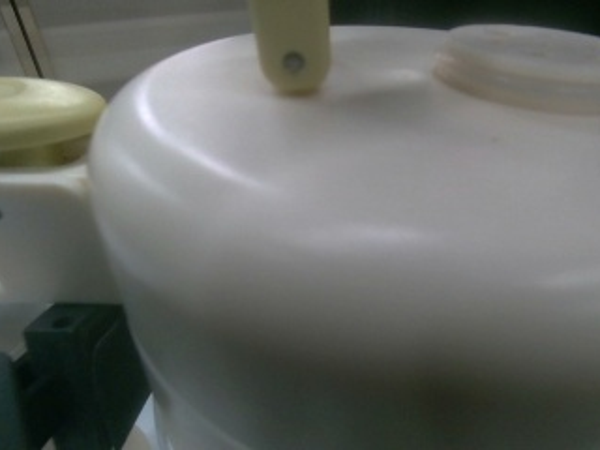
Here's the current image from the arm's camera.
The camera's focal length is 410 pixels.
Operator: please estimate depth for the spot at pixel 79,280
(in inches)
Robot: 3 in.
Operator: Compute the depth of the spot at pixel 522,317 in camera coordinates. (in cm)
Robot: 4 cm.
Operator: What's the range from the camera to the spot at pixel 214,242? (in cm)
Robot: 5 cm.
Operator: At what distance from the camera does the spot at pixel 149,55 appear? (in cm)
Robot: 126 cm.
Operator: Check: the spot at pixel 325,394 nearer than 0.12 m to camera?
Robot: Yes.
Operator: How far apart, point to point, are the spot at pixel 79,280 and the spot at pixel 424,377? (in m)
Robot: 0.06 m.
